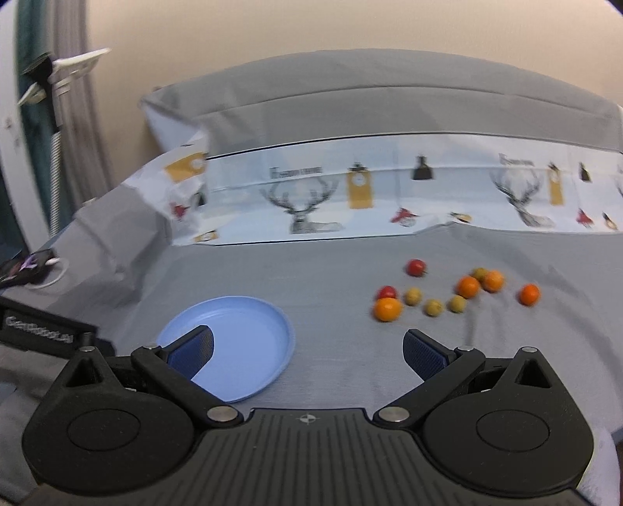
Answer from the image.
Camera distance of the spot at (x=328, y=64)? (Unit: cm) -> about 60.4 cm
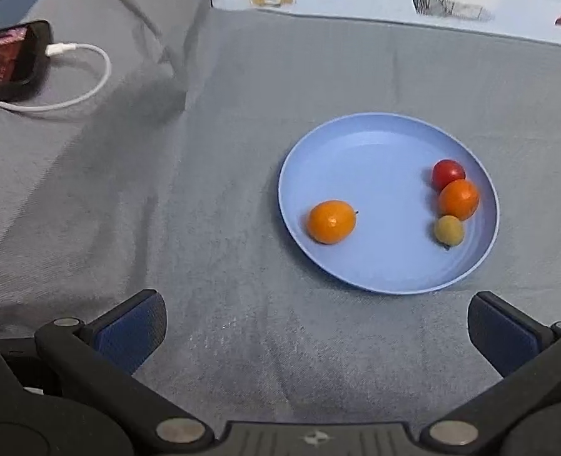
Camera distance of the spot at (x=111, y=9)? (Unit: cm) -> about 35.8 cm
